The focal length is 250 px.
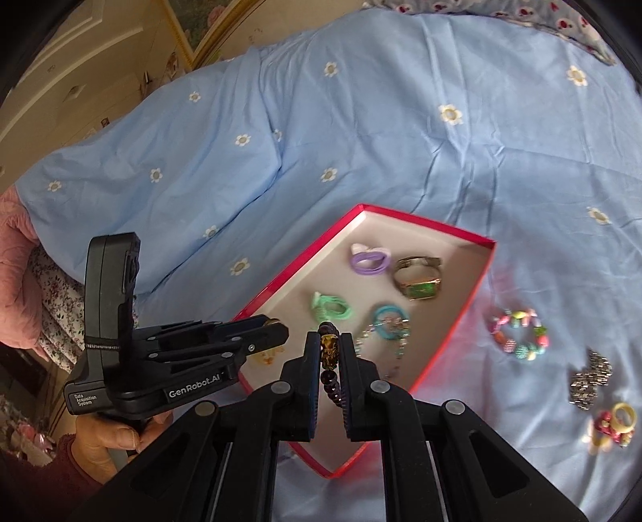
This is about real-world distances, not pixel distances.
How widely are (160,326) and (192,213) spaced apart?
510 mm

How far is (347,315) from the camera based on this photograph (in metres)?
0.26

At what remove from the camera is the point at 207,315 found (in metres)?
0.38

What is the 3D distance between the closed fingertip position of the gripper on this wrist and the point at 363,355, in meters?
0.11

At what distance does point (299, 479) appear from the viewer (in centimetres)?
15.6

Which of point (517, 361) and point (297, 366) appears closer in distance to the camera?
point (297, 366)

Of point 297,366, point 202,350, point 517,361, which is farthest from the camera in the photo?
point 517,361

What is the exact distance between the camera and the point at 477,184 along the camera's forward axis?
0.35m

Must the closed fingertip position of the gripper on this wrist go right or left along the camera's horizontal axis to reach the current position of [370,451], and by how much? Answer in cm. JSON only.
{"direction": "right", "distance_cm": 3.5}

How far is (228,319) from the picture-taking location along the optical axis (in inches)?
13.98

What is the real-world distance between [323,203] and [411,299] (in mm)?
312

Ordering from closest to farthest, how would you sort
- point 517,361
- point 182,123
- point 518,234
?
1. point 517,361
2. point 518,234
3. point 182,123

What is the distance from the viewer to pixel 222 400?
22.1 cm

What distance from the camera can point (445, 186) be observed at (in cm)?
38.8

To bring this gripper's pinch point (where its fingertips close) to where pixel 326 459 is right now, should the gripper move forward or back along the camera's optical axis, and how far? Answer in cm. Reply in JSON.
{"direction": "forward", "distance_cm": 3.6}

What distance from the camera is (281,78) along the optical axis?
1.877ft

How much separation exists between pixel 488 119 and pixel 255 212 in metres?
0.59

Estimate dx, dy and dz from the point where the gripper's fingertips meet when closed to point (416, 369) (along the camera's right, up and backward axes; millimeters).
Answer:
(79, -46, -68)

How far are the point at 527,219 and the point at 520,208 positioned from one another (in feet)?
0.10

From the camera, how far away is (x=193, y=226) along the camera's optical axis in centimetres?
58.5

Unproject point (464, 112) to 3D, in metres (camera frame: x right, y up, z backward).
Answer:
(0.262, 0.309, -0.337)

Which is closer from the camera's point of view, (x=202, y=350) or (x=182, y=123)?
(x=202, y=350)

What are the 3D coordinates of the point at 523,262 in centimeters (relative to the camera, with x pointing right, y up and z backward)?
(24.0, 1.7, -22.9)

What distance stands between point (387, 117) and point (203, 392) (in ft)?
1.83

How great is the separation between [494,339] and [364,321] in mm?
137

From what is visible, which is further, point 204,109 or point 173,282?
point 204,109

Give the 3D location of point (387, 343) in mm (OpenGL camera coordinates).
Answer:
(59, -66, -229)
